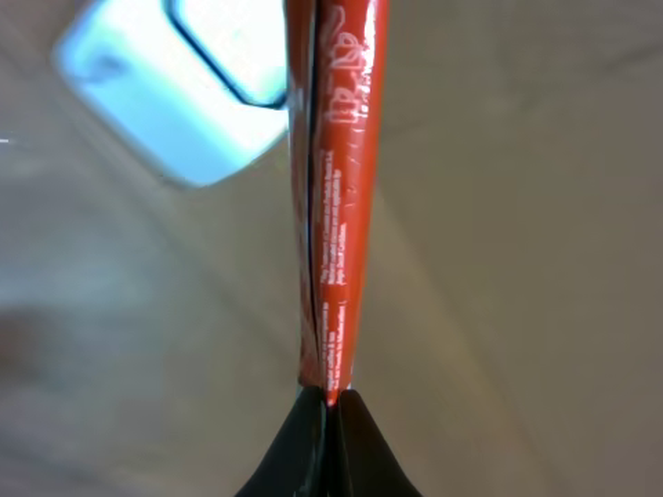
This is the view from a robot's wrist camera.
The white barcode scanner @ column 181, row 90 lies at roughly 19.0 centimeters from the camera.
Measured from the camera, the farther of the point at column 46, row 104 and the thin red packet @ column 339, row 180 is the point at column 46, row 104.
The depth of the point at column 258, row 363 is 27.8 centimeters.
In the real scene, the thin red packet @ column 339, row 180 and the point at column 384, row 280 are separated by 28.3 centimeters, point to point.
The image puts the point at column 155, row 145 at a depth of 22.5 centimeters.
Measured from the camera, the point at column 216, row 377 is 25.8 centimeters away.
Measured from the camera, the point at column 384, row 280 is 35.9 centimeters away.
